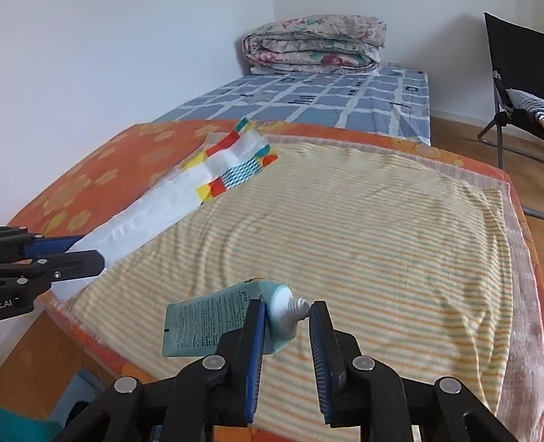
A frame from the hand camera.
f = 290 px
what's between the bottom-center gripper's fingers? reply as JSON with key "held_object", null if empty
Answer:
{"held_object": "pale teal tube with a white cap"}
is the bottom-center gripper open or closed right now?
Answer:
It's mostly closed, with the fingers around an object.
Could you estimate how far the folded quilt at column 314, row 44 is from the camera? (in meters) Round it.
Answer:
1.26
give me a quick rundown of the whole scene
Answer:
Two black grippers are over a bed with a pale yellow striped sheet and an orange floral border, one at the left with a long white item and one at the bottom with a pale teal tube. Behind it is a blue patterned surface with a folded floral quilt on top, and part of a dark chair shows at the right.
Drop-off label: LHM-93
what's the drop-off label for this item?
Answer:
LHM-93
